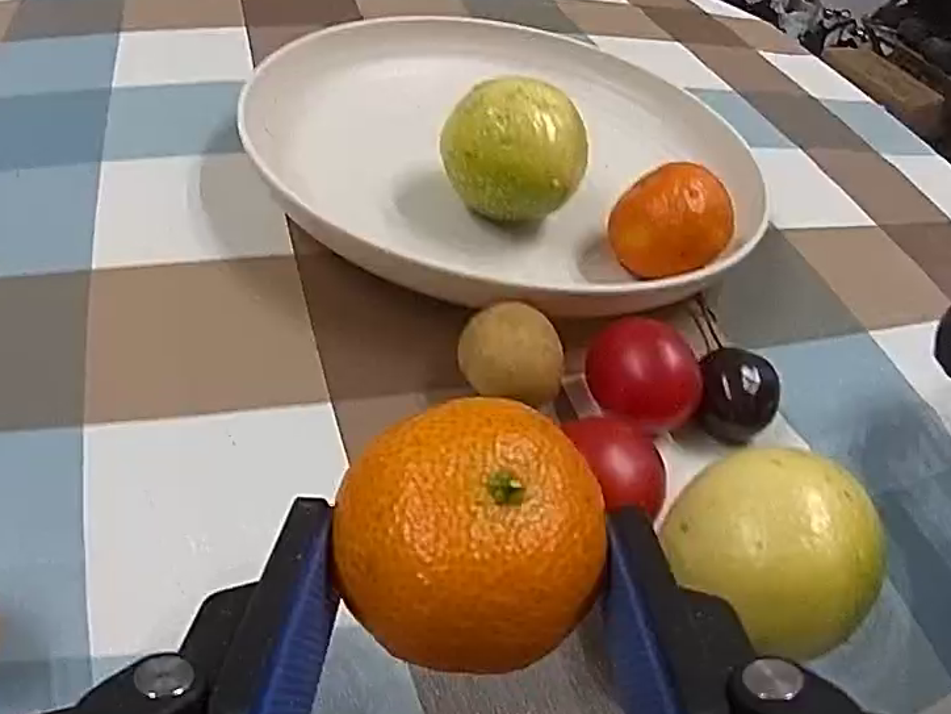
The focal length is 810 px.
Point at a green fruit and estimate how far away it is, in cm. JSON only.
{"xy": [514, 145], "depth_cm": 29.2}
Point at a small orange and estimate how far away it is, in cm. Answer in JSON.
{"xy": [671, 220], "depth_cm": 29.0}
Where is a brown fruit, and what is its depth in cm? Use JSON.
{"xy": [511, 351], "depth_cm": 23.8}
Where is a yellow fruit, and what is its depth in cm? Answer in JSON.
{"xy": [774, 551], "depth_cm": 16.8}
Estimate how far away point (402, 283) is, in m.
0.270
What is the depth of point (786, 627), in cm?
16.6
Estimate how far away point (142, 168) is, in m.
0.322
